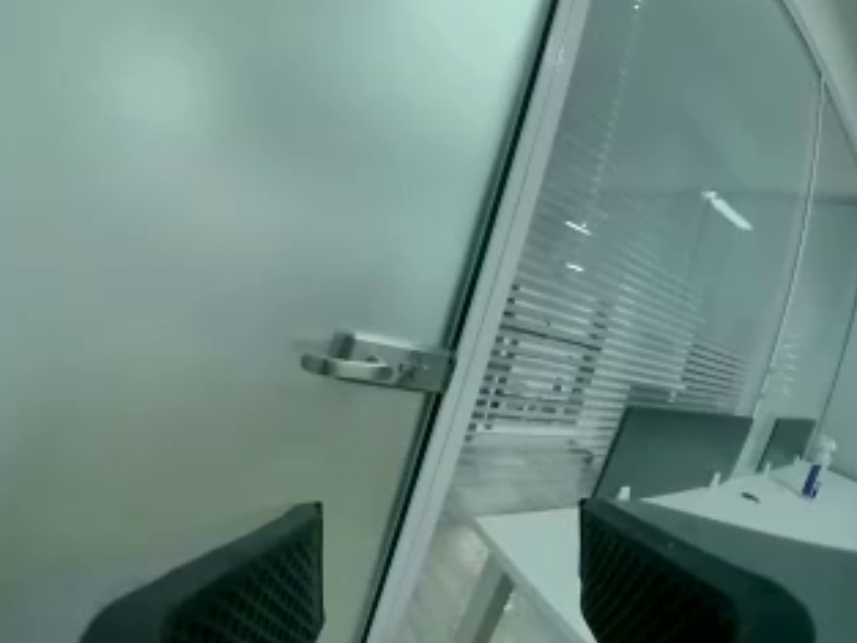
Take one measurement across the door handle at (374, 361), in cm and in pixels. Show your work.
Physical span ≈ 18.4 cm
Endpoints: (326, 353), (450, 375)
Apparent span = √((450 − 326)² + (375 − 353)²) = 126 px
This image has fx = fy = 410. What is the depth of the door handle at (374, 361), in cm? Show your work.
Depth = focal length × physical span / apparent span = 410 × 18.4 / 126 = 59.9 cm
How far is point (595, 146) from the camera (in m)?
0.685
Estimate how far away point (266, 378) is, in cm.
50.8
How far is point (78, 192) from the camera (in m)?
0.358
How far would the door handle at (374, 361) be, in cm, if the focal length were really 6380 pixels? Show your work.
Depth = focal length × physical span / apparent span = 6380 × 18.4 / 126 = 931.7 cm
